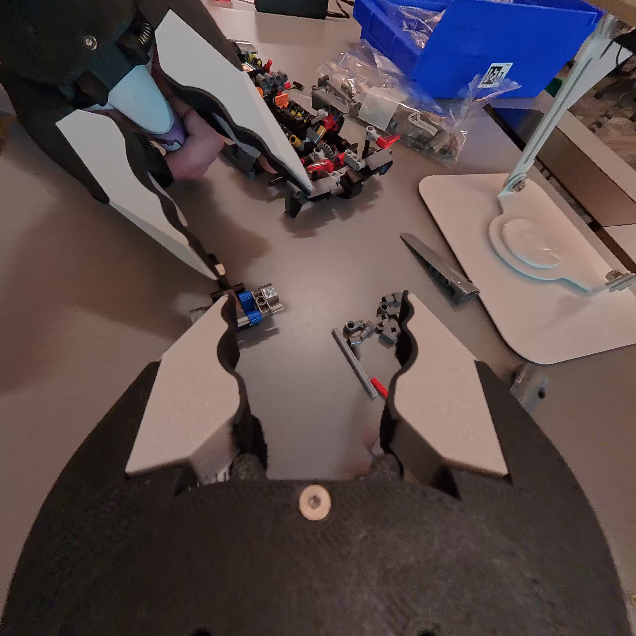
Operator: How far back is the point at (616, 39) relative to the point at (538, 182), as seen by the camera?
Robot: ~77.7 centimeters.
Operator: Which has the larger depth value, the point at (252, 351) or the point at (387, 276)?
Robot: The point at (387, 276).
Operator: distance from the point at (616, 39) to the point at (538, 182)?
Robot: ~159.0 centimeters.
Operator: farther from camera: the point at (320, 154) or the point at (503, 31)?
Robot: The point at (503, 31).
